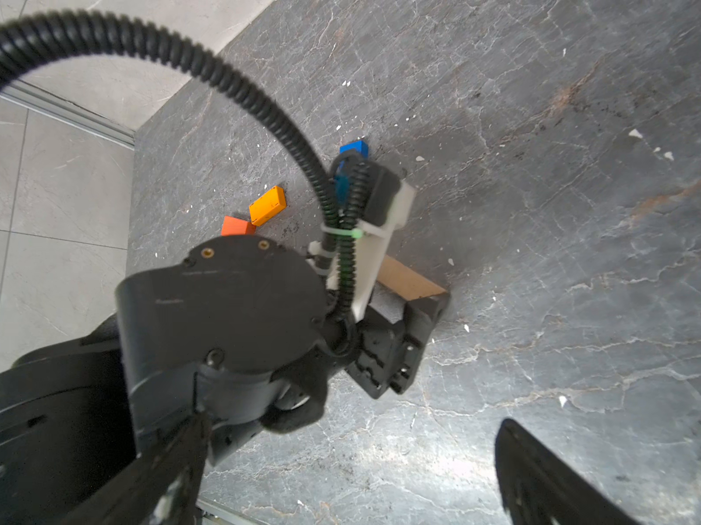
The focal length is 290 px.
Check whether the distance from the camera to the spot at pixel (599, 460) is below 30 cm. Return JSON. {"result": true}
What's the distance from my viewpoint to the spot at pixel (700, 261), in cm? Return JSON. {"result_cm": 18.5}
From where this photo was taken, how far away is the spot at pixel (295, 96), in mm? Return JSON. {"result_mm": 420}
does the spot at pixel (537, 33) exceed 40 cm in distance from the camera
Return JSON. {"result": false}
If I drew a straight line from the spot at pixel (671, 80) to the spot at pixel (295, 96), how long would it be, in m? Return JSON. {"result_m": 0.384}
